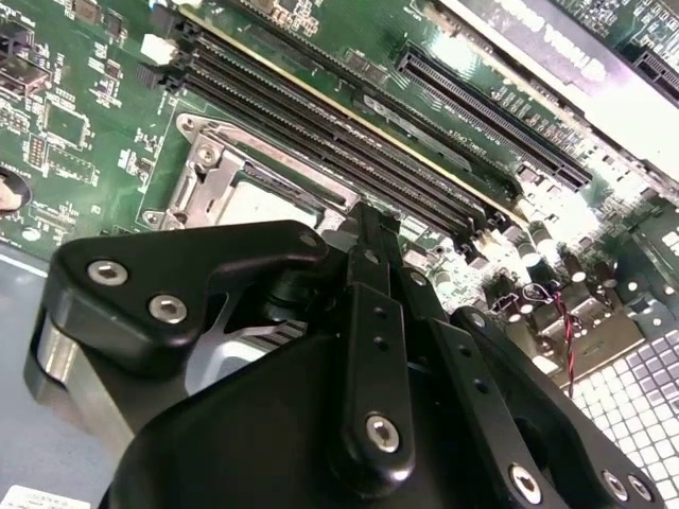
> How far is the cover near column 212, row 170 from me, looking through this camera? Round it. Write numbers in words.
Eighteen centimetres
> Of the two, pixel column 552, row 234 and pixel column 143, row 81, which is closest to the camera?
Pixel column 143, row 81
> What distance separates pixel column 412, row 467 from the camera? Round it. Write numbers in words.
Six centimetres
> Is the cpu near column 265, row 198 in excess of 30 centimetres from the lens? Yes or no?
No
> Distance between pixel column 368, row 144 and the cpu near column 265, row 198 please
Round it. Write numbers in words.
Five centimetres
> Quick sanity check: pixel column 425, row 305 more than 20 centimetres out from the camera? Yes or no?
No
> Of pixel column 536, row 409 and pixel column 368, row 144, which sits deeper in the scene?
Pixel column 368, row 144
> Distance of pixel column 321, row 255 from camera < 21 centimetres? Yes or no?
Yes
